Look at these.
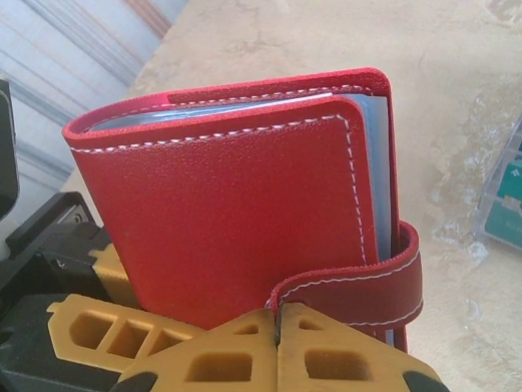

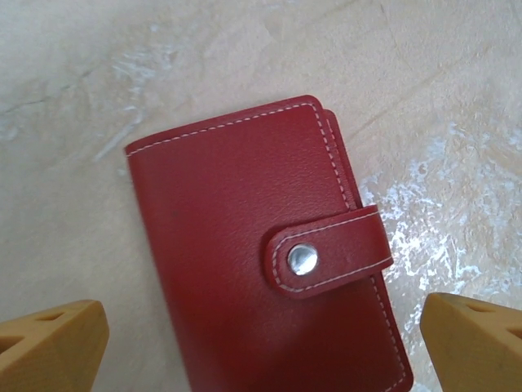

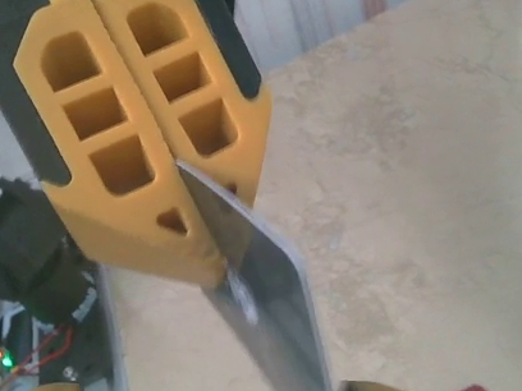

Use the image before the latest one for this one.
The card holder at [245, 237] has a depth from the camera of 104 mm.
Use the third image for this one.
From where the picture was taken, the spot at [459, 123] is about 517 mm away.
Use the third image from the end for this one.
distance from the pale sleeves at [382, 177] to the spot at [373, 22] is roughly 395 mm
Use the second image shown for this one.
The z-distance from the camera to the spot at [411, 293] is 126 mm.
